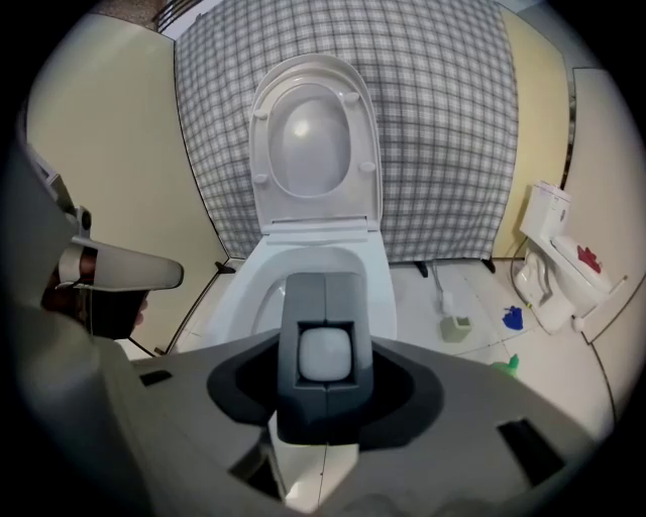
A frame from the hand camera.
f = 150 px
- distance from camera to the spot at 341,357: 68 millimetres
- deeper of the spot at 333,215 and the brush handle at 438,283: The brush handle at 438,283
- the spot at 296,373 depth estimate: 62 millimetres
